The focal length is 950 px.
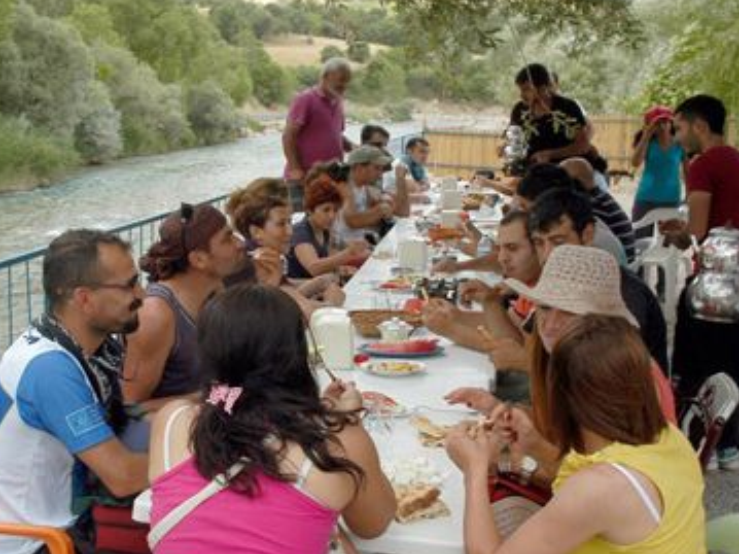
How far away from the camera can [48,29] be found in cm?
3432

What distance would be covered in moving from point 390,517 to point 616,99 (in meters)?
22.1

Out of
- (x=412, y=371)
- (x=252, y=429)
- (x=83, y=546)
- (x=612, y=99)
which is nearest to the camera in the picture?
(x=252, y=429)

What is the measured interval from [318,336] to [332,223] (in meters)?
2.86

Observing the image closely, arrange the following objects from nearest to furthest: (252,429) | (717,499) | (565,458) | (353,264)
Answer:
(252,429), (565,458), (717,499), (353,264)

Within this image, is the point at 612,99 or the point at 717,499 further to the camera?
the point at 612,99

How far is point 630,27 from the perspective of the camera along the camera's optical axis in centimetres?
431

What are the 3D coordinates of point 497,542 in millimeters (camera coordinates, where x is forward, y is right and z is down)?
(1885, 254, 530)

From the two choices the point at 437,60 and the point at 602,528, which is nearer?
the point at 602,528

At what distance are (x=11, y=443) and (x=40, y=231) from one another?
19.2 meters

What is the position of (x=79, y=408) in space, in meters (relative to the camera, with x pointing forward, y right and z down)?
(2.32, -0.72, 0.33)

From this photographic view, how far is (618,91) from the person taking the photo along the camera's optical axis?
75.6ft

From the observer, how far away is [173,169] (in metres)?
31.4

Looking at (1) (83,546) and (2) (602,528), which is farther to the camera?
(1) (83,546)

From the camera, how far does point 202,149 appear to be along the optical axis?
138 ft

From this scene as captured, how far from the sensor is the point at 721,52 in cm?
1753

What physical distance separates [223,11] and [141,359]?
7.55 ft

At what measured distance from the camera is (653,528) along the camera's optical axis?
181 centimetres

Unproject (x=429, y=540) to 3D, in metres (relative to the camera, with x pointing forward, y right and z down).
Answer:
(2.00, 0.13, 0.56)

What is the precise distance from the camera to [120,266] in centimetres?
259

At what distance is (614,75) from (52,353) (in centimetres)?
2223

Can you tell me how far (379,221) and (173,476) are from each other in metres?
5.36

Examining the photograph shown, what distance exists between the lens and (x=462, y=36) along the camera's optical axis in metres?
4.28
